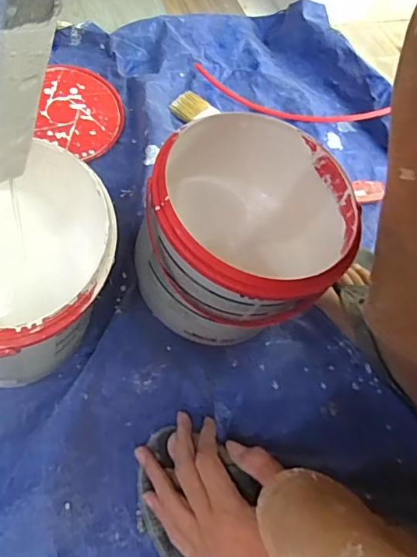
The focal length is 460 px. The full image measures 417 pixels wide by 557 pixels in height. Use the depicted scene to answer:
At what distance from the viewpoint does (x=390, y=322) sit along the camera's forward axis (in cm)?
51.8

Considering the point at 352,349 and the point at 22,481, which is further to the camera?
the point at 352,349

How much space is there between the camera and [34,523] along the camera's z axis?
1.432ft

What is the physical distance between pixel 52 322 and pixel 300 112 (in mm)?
538

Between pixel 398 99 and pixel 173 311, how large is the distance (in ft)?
0.941

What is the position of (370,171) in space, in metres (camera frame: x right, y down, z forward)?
(0.226, -0.167, 0.726)

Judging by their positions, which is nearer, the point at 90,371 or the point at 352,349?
the point at 90,371

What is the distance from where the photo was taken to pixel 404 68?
0.387 metres

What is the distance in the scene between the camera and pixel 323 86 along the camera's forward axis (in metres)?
0.766

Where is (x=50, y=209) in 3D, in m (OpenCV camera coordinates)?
(-0.169, -0.074, 0.476)

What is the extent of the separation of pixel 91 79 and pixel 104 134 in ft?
0.339

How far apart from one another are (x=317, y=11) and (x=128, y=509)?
73.0cm

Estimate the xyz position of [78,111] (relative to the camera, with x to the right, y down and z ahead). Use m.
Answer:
(-0.185, -0.239, 0.615)

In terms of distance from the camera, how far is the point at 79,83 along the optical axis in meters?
0.628

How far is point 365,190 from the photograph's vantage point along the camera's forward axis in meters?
0.688

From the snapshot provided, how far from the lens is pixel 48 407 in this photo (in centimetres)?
49.1

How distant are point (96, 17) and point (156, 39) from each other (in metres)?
0.147

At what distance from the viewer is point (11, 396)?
0.487 m

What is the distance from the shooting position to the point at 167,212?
0.406 metres

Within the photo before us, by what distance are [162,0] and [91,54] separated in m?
0.243
